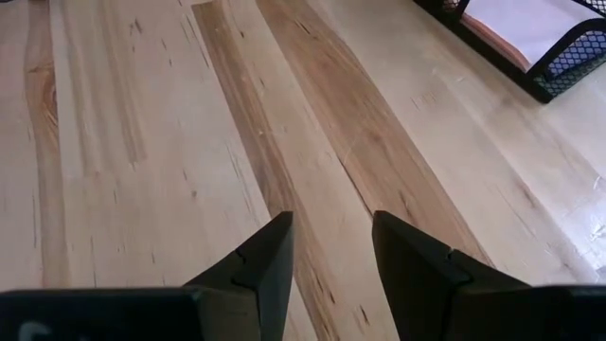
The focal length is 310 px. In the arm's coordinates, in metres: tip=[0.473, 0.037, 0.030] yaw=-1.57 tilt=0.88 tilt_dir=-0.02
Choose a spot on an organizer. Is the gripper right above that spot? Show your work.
Organizer: at (575, 56)
Spot straight below the gripper: (331, 249)
Offset right in the picture ≈ 0.165 m
Offset up in the picture ≈ 0.127 m
Picture right, in the arm's axes = (cos(yaw), sin(yaw)) = (cos(-1.57), sin(-1.57)) = (0.001, -1.000)
Picture up, in the arm's axes = (-sin(yaw), cos(yaw)) = (1.000, 0.001)
Move = offset right × picture right + offset up × picture up = 0.165 × (0.001, -1.000) + 0.127 × (1.000, 0.001) = (0.127, -0.165) m
New position = tip + move = (0.473, 0.037) + (0.127, -0.165) = (0.600, -0.128) m
Length of the move = √(0.127² + (-0.165)²) = 0.208 m
Lined up (within 0.02 m)? 0.208 ≥ 0.02, so no
